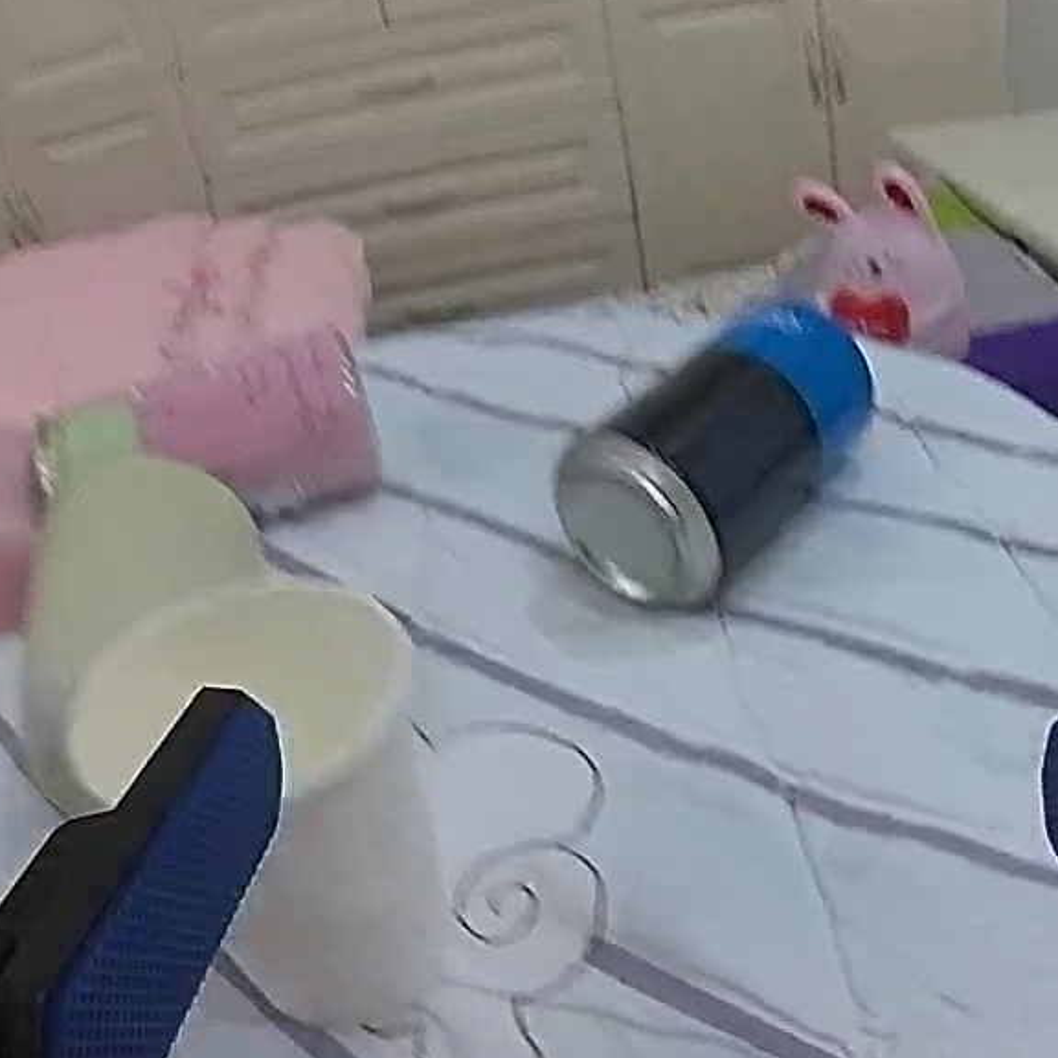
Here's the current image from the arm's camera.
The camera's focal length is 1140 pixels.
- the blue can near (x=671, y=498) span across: 6.1 centimeters
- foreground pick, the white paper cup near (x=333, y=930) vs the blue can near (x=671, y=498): the white paper cup
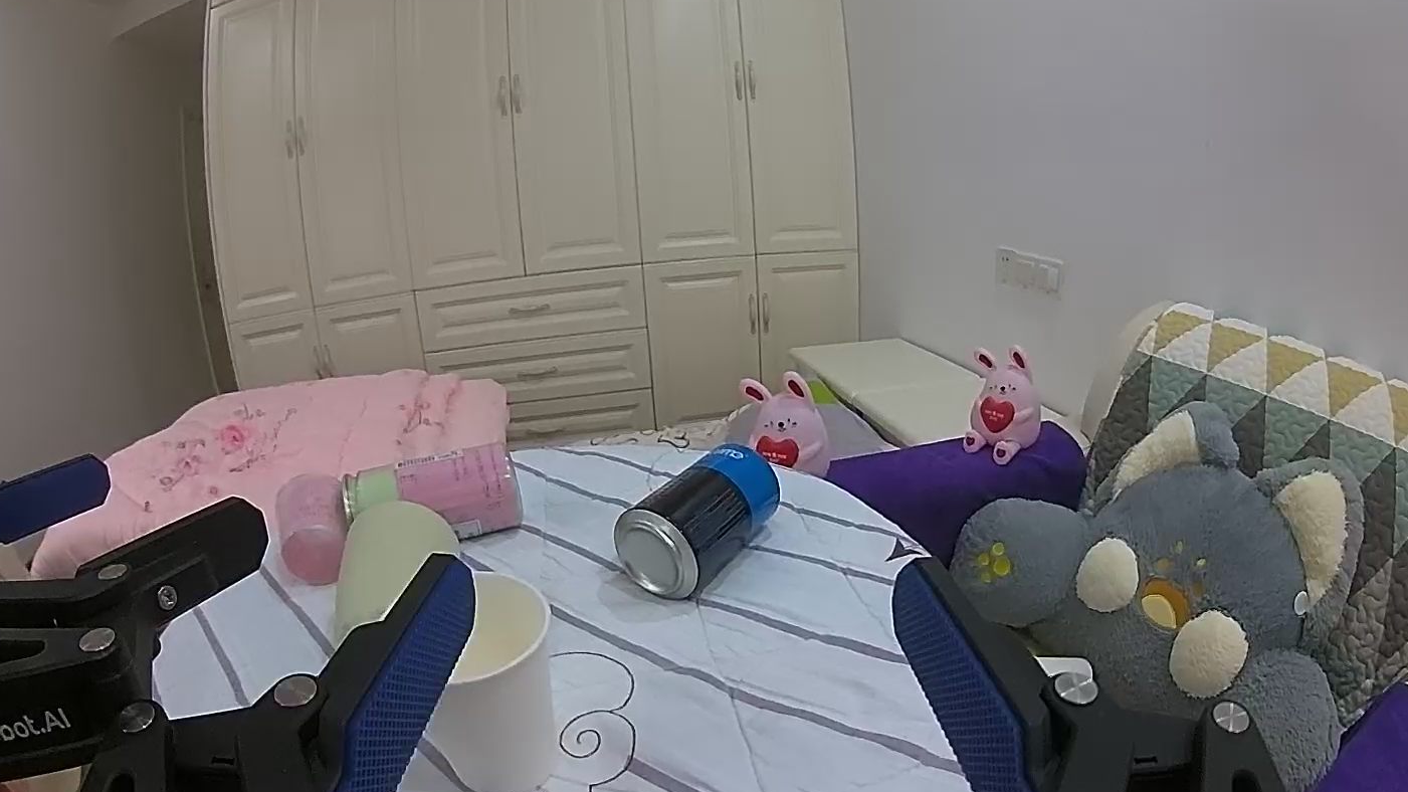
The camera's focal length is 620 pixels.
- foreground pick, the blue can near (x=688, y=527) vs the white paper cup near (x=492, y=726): the white paper cup
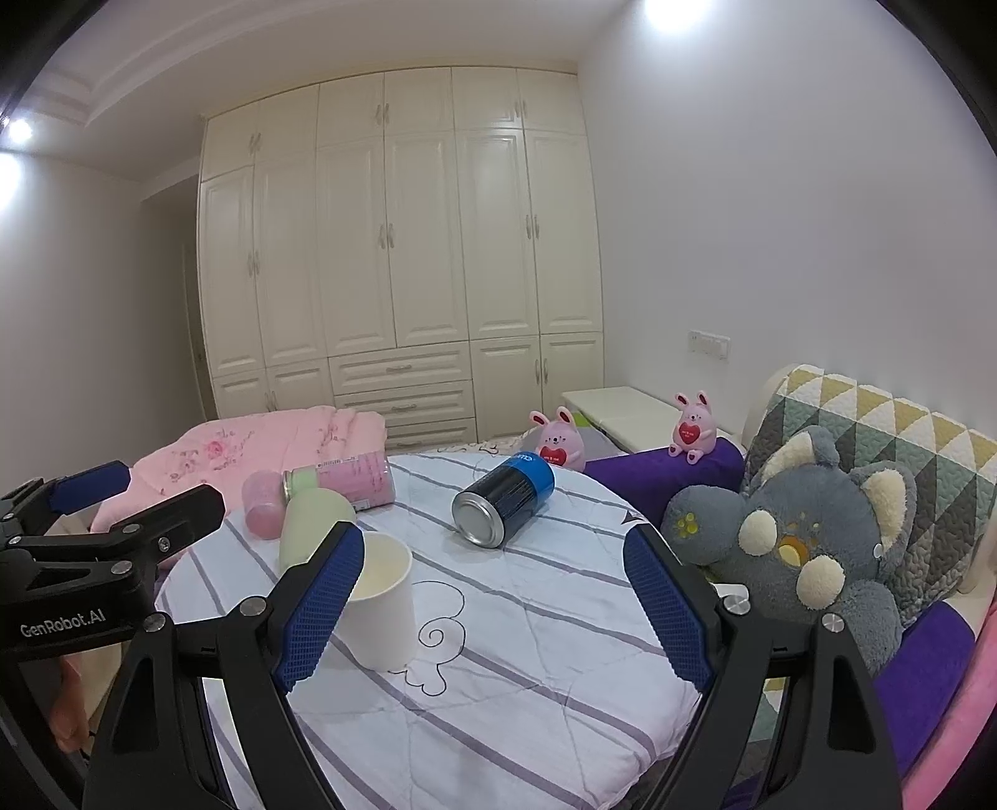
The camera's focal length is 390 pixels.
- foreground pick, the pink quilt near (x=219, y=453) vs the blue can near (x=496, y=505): the blue can
